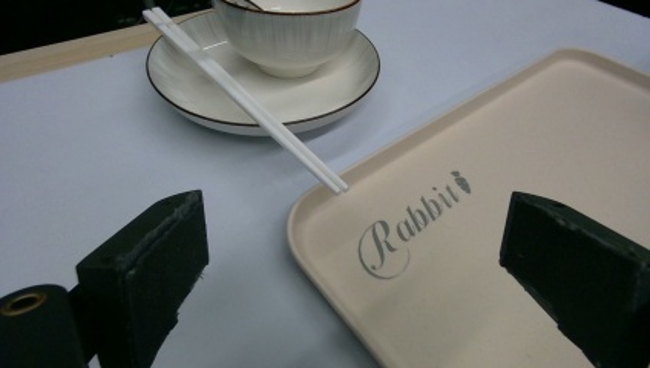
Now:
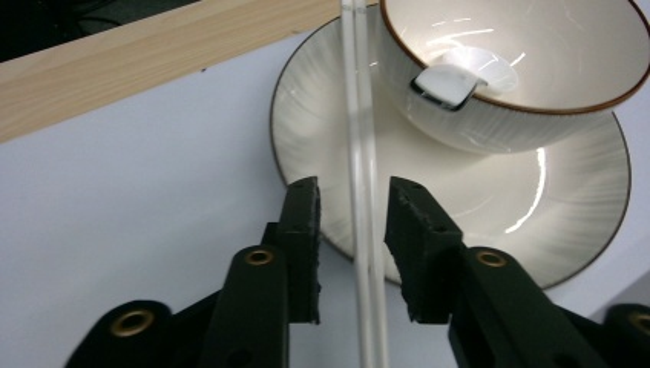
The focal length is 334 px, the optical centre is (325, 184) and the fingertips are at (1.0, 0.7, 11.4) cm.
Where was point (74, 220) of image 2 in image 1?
out of view
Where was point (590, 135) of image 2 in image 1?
[356, 49]
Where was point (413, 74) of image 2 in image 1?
[240, 14]
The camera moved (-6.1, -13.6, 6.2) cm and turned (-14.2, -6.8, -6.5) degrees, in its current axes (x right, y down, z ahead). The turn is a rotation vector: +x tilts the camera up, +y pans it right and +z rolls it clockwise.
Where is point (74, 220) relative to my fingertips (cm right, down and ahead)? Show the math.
Same point in image 1: out of view, so can't triangulate
Depth ≈ 17.7 cm
Right of the camera ≈ -13.5 cm
Down from the camera ≈ 1.9 cm
Offset = (right, down, depth) - fingertips = (-13.5, 1.9, 17.7) - (1.0, 0.7, 11.4) = (-14.5, 1.2, 6.3) cm
Is that point where the fingertips would close? no
